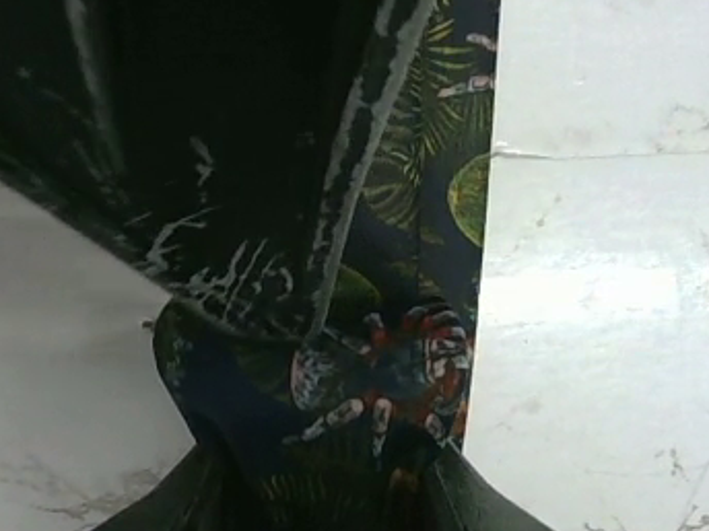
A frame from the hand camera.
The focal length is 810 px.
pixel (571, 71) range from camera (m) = 0.146
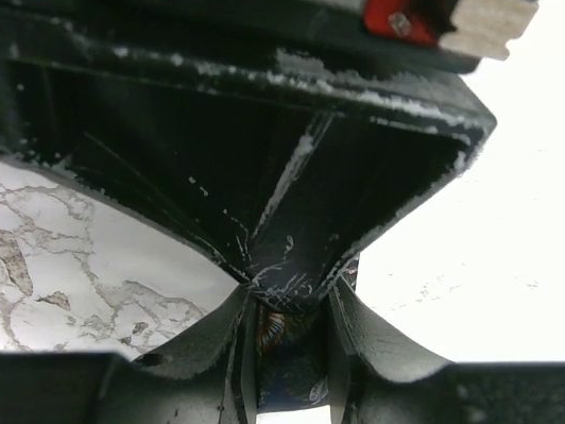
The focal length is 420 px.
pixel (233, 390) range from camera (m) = 0.074
